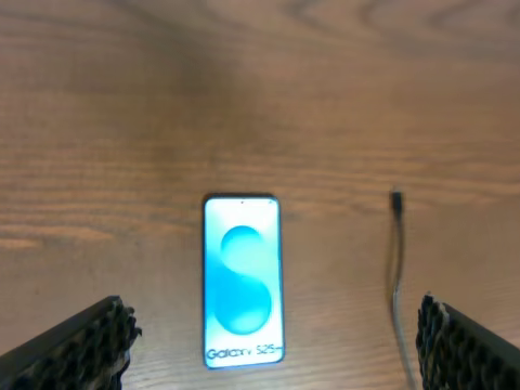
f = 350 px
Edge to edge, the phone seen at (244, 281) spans seventy-four millimetres.
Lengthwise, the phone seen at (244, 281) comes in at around one hundred sixty millimetres.
